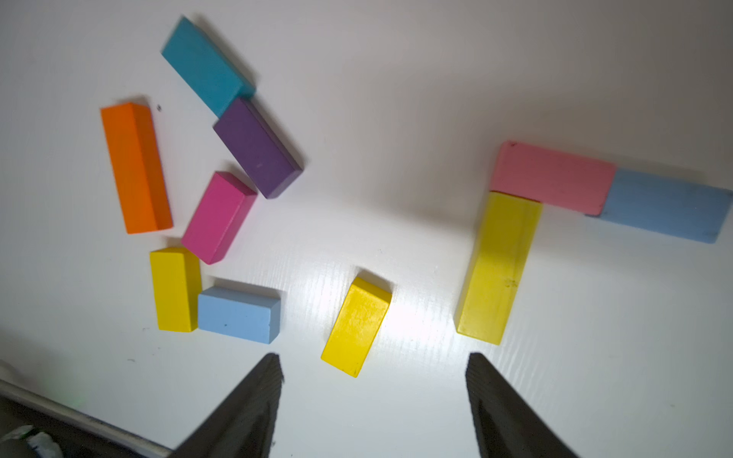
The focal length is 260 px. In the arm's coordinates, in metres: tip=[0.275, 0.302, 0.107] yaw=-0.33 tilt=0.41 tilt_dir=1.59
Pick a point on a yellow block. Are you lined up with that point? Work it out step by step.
Yellow block: at (512, 213)
Where the gripper would land: (386, 294)
Gap right in the image ≈ 0.077 m
Gap up in the image ≈ 0.054 m
Image right, in the arm's axes = (cos(yaw), sin(yaw)) = (cos(-0.33), sin(-0.33)) = (0.946, -0.324)
Image up, in the arm's axes = (-sin(yaw), cos(yaw)) = (0.324, 0.946)
Move = gap right × image right + gap up × image up = 0.077 × (0.946, -0.324) + 0.054 × (0.324, 0.946) = (0.090, 0.026) m
Goal = tip + move = (0.275, 0.302) + (0.090, 0.026) = (0.365, 0.328) m
Distance to move = √(0.090² + 0.026²) = 0.094 m
Lined up (within 0.02 m)? 0.094 ≥ 0.02, so no
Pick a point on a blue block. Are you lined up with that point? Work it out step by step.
Blue block: at (204, 69)
Where the gripper would land: (386, 294)
Gap right in the image ≈ -0.127 m
Gap up in the image ≈ 0.145 m
Image right, in the arm's axes = (cos(yaw), sin(yaw)) = (cos(-0.33), sin(-0.33)) = (0.946, -0.324)
Image up, in the arm's axes = (-sin(yaw), cos(yaw)) = (0.324, 0.946)
Move = gap right × image right + gap up × image up = -0.127 × (0.946, -0.324) + 0.145 × (0.324, 0.946) = (-0.073, 0.178) m
Goal = tip + move = (0.275, 0.302) + (-0.073, 0.178) = (0.202, 0.480) m
Distance to move = √((-0.073)² + 0.178²) = 0.192 m
Lined up (within 0.02 m)? 0.192 ≥ 0.02, so no
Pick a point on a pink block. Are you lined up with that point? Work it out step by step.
Pink block: at (227, 199)
Where the gripper would land: (386, 294)
Gap right in the image ≈ -0.115 m
Gap up in the image ≈ 0.062 m
Image right, in the arm's axes = (cos(yaw), sin(yaw)) = (cos(-0.33), sin(-0.33)) = (0.946, -0.324)
Image up, in the arm's axes = (-sin(yaw), cos(yaw)) = (0.324, 0.946)
Move = gap right × image right + gap up × image up = -0.115 × (0.946, -0.324) + 0.062 × (0.324, 0.946) = (-0.089, 0.096) m
Goal = tip + move = (0.275, 0.302) + (-0.089, 0.096) = (0.186, 0.398) m
Distance to move = √((-0.089)² + 0.096²) = 0.131 m
Lined up (within 0.02 m)? 0.131 ≥ 0.02, so no
